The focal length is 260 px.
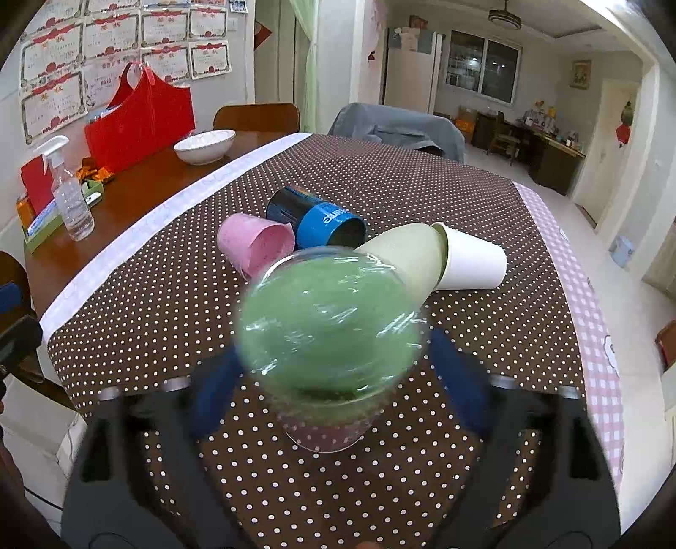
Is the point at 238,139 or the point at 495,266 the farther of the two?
the point at 238,139

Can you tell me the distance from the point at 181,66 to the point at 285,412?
1382 mm

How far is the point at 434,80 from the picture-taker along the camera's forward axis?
2.83 meters

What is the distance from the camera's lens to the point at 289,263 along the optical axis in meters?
0.10

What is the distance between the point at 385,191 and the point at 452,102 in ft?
15.82

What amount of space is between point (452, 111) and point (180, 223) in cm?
506.5

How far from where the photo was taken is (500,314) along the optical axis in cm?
24.8

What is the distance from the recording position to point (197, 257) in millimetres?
295

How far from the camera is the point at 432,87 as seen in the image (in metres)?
2.90

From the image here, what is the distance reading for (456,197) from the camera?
0.46 m

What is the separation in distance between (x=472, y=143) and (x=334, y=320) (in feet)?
16.04

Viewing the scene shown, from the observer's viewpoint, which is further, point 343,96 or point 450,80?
point 450,80

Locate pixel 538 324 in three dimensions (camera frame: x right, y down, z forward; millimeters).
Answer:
(237, 74, 238)

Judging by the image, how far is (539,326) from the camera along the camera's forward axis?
23.3cm

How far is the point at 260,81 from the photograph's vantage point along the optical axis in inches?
75.49

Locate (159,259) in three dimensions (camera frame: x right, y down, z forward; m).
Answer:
(-0.241, -0.005, 0.289)

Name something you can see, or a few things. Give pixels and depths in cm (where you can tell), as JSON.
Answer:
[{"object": "clear plastic cup", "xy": [330, 325]}, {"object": "dotted tablecloth", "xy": [380, 178], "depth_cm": 49.1}, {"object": "white cup", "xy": [473, 258], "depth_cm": 24.0}]
